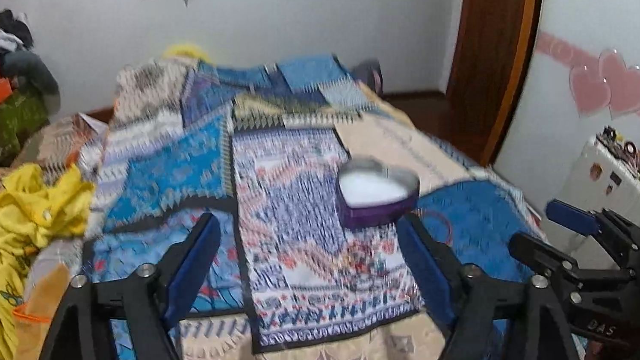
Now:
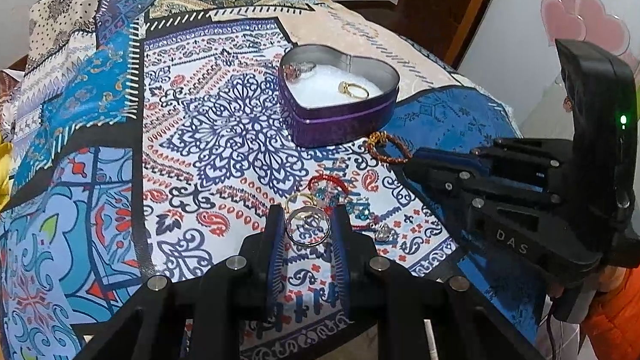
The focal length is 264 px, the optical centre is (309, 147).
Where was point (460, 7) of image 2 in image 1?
[501, 89]
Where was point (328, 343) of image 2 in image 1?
[346, 335]
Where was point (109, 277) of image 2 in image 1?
[218, 284]
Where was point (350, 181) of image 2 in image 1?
[374, 248]
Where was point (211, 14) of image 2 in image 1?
[284, 120]
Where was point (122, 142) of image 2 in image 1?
[225, 210]
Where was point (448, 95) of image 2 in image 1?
[458, 188]
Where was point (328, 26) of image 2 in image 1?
[373, 134]
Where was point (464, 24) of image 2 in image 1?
[502, 109]
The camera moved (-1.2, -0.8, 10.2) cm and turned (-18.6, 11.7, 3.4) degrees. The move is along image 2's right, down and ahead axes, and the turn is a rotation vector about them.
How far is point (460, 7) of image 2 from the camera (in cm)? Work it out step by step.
Match in image 1: (501, 89)
Lens distortion: too large to triangulate
Estimated depth ≈ 140.4 cm
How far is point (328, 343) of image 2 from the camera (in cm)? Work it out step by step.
Match in image 1: (346, 335)
Lens distortion: too large to triangulate
Estimated depth ≈ 9.6 cm
